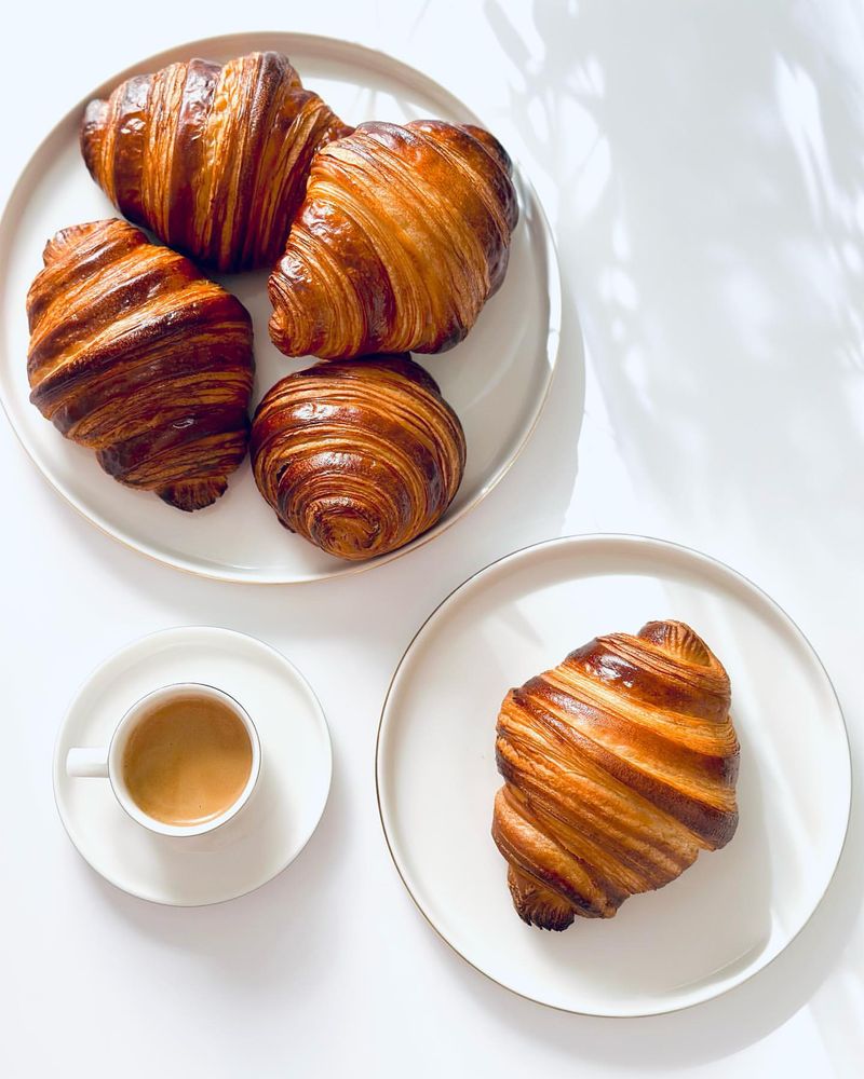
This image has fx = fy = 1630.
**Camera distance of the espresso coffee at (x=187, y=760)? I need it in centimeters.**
Its depth is about 68.5 centimeters.

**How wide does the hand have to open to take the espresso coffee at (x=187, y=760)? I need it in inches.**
2.2 inches, roughly.

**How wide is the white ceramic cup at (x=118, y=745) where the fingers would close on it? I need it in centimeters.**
About 5.9 centimeters across.

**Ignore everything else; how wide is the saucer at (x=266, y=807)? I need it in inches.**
About 4.8 inches, judging by the image.

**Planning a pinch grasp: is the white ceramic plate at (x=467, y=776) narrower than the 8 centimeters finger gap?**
No.

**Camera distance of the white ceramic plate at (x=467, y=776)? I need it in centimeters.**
It's about 71.1 centimeters away.

